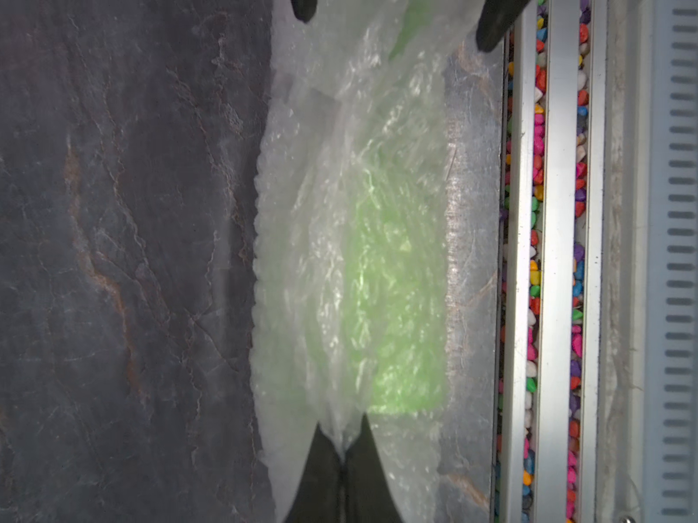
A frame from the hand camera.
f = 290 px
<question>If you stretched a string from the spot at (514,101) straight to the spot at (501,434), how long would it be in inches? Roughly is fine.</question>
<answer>8 inches</answer>
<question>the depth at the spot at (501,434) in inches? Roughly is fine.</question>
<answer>8 inches</answer>
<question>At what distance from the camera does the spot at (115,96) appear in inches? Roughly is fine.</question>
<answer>8 inches</answer>
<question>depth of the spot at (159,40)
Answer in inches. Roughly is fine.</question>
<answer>8 inches</answer>
